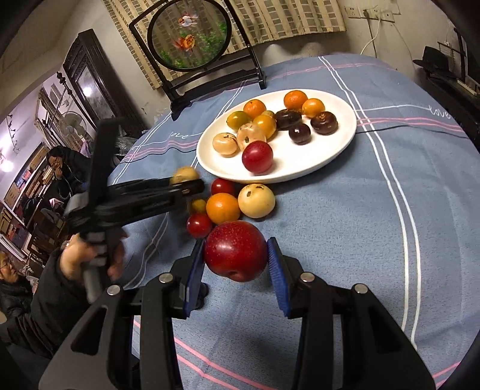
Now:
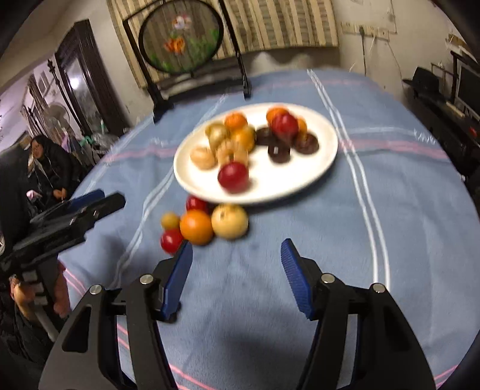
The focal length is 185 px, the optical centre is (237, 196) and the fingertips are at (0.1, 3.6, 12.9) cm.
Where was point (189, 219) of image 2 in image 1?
[215, 202]
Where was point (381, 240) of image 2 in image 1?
[408, 212]
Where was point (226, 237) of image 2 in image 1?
[253, 216]
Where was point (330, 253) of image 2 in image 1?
[360, 226]
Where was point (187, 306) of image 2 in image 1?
[215, 289]
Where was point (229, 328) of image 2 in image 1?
[259, 310]
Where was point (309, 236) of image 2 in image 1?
[337, 210]
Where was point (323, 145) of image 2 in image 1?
[342, 123]
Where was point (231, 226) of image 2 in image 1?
[258, 205]
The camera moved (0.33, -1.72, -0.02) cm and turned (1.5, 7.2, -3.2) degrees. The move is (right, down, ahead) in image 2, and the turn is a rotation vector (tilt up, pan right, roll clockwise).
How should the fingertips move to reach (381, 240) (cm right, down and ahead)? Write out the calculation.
In image 1: (408, 212)
Lens distortion: too large to triangulate
Depth by eye ≈ 14.3 cm
Right of the camera ≈ 14.7 cm
Down from the camera ≈ 4.5 cm
Offset = (right, down, depth) - fingertips = (14.7, 4.5, 14.3) - (0.1, 3.6, 12.9) = (14.6, 0.9, 1.4) cm
Between the fingers? no
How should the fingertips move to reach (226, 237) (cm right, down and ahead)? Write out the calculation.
In image 1: (253, 216)
Lens distortion: small
With the camera's turn undone = (253, 216) rotated by (-1.5, -7.2, 3.2) degrees = (228, 221)
Shift in y = 221 - 237 = -16 px
Pixels from centre = 221 - 196 = 25 px
Depth = (focal length · move down - pixels from centre · move ahead) / shift = (185 · (-1.72) - 25 · (-0.02)) / (-16) = (-318.2 - (-0.5)) / (-16) = -317.7 / (-16) = 19.9 cm
Right of the camera = (x - centre x) · depth / focal length = (226 - 237) · 19.9 / 185 = -1.2 cm
Down from the camera = (y - centre y) · depth / focal length = (237 - 196) · 19.9 / 185 = 4.4 cm
Offset = (right, down, depth) - fingertips = (-1.2, 4.4, 19.9) - (0.1, 3.6, 12.9) = (-1.3, 0.8, 7.0) cm
Between the fingers? no
